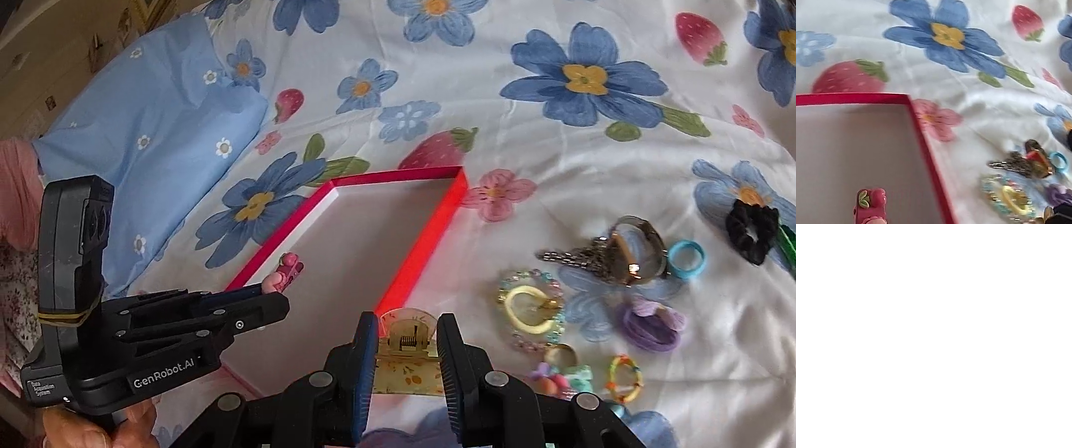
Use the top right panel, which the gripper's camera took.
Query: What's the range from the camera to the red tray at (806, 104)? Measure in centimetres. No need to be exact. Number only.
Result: 29
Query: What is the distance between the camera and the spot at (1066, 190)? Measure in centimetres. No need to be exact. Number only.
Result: 29
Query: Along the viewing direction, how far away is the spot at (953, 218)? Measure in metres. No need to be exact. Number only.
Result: 0.18
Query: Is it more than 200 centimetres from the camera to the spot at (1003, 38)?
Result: no
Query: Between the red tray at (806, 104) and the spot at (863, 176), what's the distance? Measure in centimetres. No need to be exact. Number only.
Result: 13
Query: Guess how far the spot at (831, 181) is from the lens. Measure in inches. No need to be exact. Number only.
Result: 9
